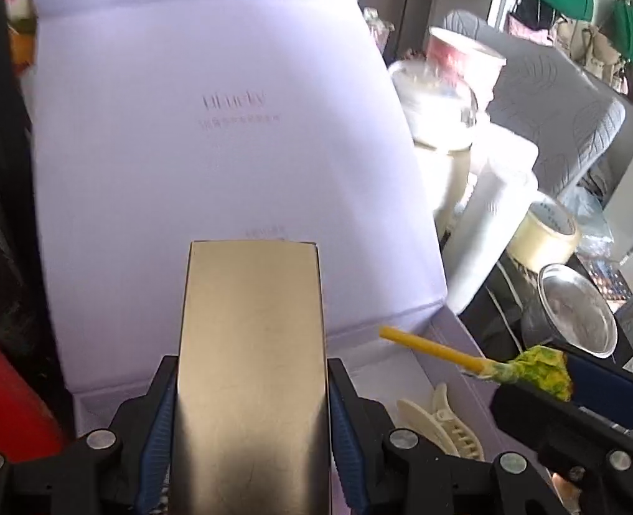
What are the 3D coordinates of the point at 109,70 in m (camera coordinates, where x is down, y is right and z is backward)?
(-0.105, -0.108, -0.168)

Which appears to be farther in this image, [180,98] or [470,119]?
[470,119]

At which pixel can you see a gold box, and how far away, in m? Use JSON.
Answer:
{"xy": [251, 394], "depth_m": 0.100}

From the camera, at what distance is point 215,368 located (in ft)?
0.335

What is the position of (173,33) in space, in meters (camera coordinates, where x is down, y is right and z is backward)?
(-0.132, -0.077, -0.185)

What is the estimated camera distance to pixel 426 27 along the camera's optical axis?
7.011 feet

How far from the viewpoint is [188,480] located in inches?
3.32

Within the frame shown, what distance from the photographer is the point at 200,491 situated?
0.083m

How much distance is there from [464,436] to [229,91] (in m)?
0.245

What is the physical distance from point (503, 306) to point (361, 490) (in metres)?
0.305

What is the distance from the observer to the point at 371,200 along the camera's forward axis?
8.51 inches

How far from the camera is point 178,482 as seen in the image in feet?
0.274

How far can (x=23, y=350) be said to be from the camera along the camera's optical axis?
16.8cm

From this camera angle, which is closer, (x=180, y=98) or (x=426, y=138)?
(x=180, y=98)

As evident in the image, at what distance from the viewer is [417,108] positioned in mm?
237

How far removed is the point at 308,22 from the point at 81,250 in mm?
198

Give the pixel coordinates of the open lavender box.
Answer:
(455, 343)

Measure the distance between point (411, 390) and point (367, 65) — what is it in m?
0.218

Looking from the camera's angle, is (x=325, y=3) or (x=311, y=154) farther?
(x=325, y=3)
